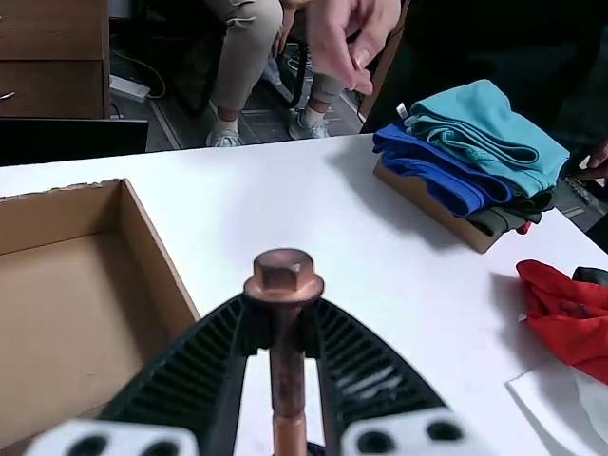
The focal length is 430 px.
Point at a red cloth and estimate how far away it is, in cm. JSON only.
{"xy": [566, 308], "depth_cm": 34.9}
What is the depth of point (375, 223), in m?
0.413
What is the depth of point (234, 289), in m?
0.321
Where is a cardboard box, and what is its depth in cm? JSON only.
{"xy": [410, 187], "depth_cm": 44.2}
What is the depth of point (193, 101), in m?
1.483
